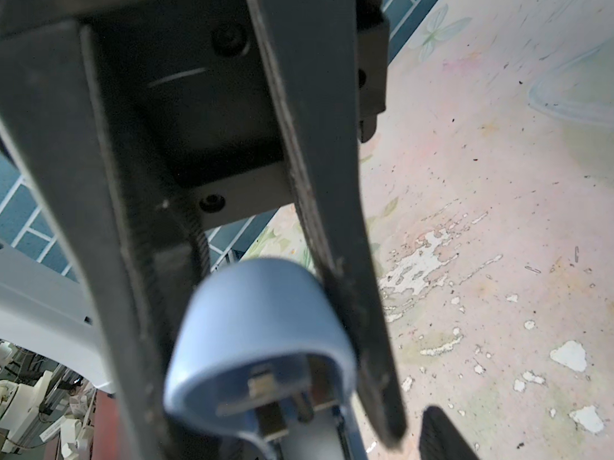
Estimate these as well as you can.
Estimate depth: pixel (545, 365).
It's roughly 251 millimeters from the lens.
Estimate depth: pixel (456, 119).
It's roughly 435 millimeters from the lens.
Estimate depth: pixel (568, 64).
It's roughly 350 millimeters from the lens.
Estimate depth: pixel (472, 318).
It's roughly 306 millimeters from the lens.
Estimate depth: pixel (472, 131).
It's roughly 405 millimeters from the lens.
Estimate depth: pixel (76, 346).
It's roughly 339 millimeters from the lens.
